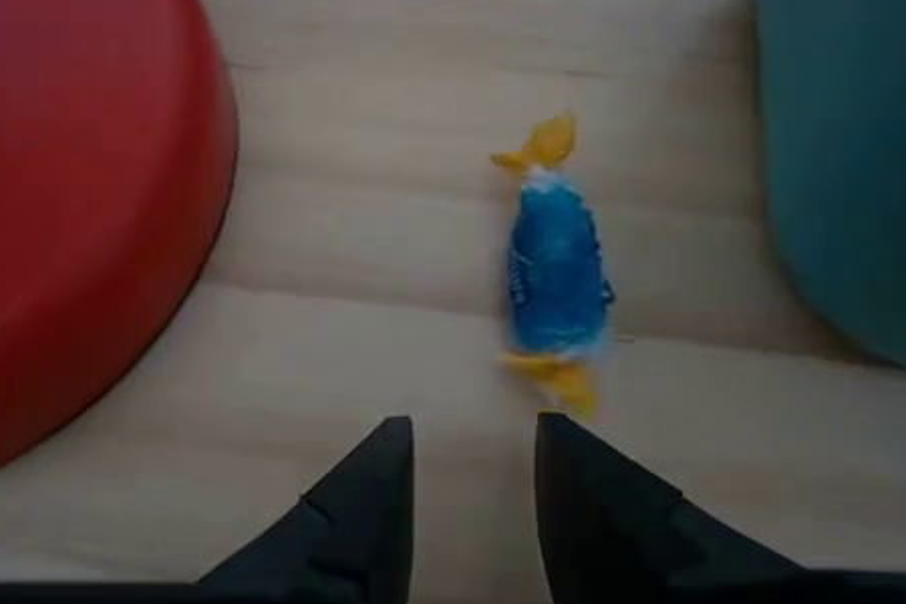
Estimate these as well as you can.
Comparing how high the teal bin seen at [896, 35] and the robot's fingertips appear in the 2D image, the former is higher.
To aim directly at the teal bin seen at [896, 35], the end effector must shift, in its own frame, up.
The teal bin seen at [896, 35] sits 87 mm from the gripper's fingertips.
